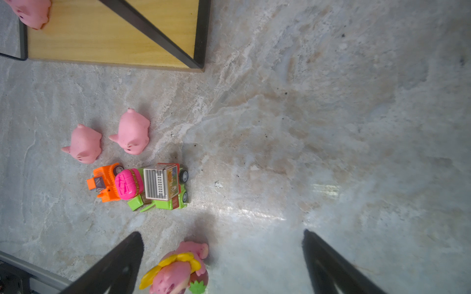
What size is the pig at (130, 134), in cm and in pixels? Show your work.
Actual size ≈ 3.9 cm
Edge pixels: (122, 147), (143, 116)
Size in pixels = √((143 - 122)² + (147 - 116)²) = 37 px
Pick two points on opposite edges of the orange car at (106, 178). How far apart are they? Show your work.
Actual size ≈ 4.0 cm
Edge pixels: (103, 166), (112, 200)
Size in pixels = √((112 - 103)² + (200 - 166)²) = 35 px
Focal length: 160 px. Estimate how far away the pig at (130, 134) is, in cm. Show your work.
Depth = focal length × actual size / size in pixels = 160 × 3.9 / 37 = 16.9 cm
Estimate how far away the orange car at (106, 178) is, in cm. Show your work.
Depth = focal length × actual size / size in pixels = 160 × 4.0 / 35 = 18.3 cm
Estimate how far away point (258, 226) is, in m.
0.170
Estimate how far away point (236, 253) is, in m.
0.179
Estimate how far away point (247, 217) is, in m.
0.173
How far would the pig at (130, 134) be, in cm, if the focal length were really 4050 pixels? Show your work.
Depth = focal length × actual size / size in pixels = 4050 × 3.9 / 37 = 426.9 cm
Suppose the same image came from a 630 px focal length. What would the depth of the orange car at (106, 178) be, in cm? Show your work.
Depth = focal length × actual size / size in pixels = 630 × 4.0 / 35 = 72.0 cm
